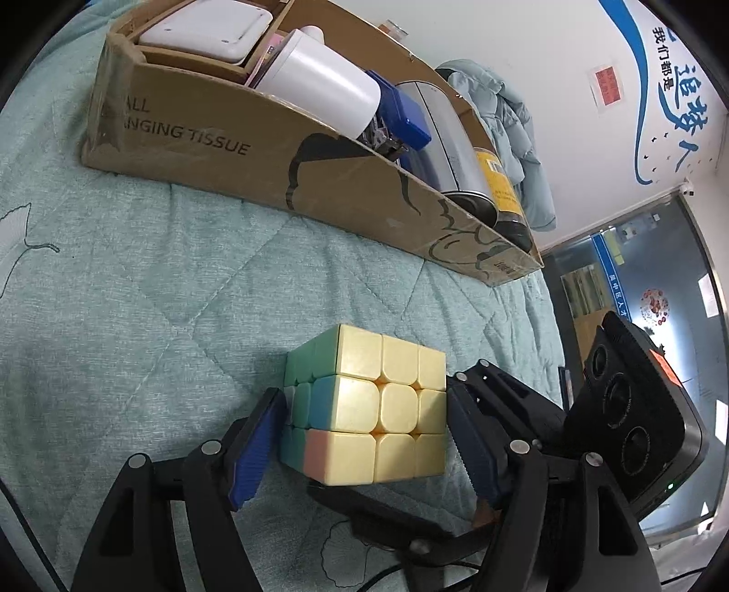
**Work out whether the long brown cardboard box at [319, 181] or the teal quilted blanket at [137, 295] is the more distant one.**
long brown cardboard box

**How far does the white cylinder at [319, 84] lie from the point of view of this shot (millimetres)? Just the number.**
100

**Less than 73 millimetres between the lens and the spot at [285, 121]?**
nope

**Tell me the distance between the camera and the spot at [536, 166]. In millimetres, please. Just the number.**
563

